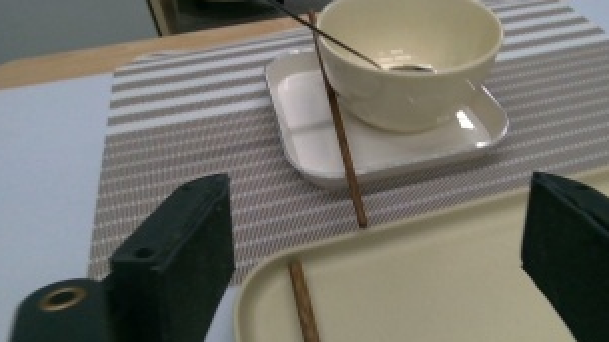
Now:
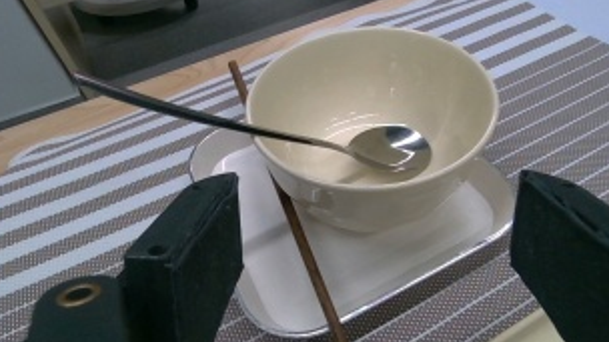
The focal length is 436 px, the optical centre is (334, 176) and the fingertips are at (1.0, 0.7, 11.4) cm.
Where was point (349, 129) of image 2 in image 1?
[389, 64]
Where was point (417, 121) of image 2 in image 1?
[444, 65]
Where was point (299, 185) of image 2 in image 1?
[346, 72]
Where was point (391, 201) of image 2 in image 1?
[406, 88]
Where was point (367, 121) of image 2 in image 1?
[403, 61]
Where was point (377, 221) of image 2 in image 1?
[397, 116]
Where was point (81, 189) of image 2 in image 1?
[183, 80]
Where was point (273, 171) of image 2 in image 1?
[327, 67]
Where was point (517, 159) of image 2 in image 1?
[523, 111]
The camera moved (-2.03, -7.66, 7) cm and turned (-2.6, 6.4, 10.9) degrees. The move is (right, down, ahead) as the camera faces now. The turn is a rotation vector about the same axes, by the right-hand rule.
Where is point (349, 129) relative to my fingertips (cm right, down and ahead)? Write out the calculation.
Same point in image 1: (389, 64)
Lens distortion: small
Without the rotation = (389, 64) rotated by (2.6, -6.4, -10.9) degrees = (317, 40)
Parallax in y = 40 - 129 = -89 px
Pixels from centre = 40 - 176 = -136 px
Depth = (focal length · move down - pixels from centre · move ahead) / parallax = (436 · (-7.66) - (-136) · 7) / (-89) = (-3339.76 - (-952)) / (-89) = -2387.76 / (-89) = 26.8 cm
Right of the camera = (x - centre x) · depth / focal length = (349 - 334) · 26.8 / 436 = 0.9 cm
Down from the camera = (y - centre y) · depth / focal length = (129 - 176) · 26.8 / 436 = -2.9 cm
Offset = (right, down, depth) - fingertips = (0.9, -2.9, 26.8) - (1.0, 0.7, 11.4) = (-0.1, -3.6, 15.4) cm
Between the fingers? no
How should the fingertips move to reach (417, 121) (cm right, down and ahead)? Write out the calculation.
Same point in image 1: (444, 65)
Lens distortion: small
Without the rotation = (444, 65) rotated by (2.6, -6.4, -10.9) degrees = (370, 32)
Parallax in y = 32 - 121 = -89 px
Pixels from centre = 32 - 176 = -144 px
Depth = (focal length · move down - pixels from centre · move ahead) / parallax = (436 · (-7.66) - (-144) · 7) / (-89) = (-3339.76 - (-1008)) / (-89) = -2331.76 / (-89) = 26.2 cm
Right of the camera = (x - centre x) · depth / focal length = (417 - 334) · 26.2 / 436 = 5.0 cm
Down from the camera = (y - centre y) · depth / focal length = (121 - 176) · 26.2 / 436 = -3.3 cm
Offset = (right, down, depth) - fingertips = (5.0, -3.3, 26.2) - (1.0, 0.7, 11.4) = (4.0, -4.0, 14.8) cm
Between the fingers? no
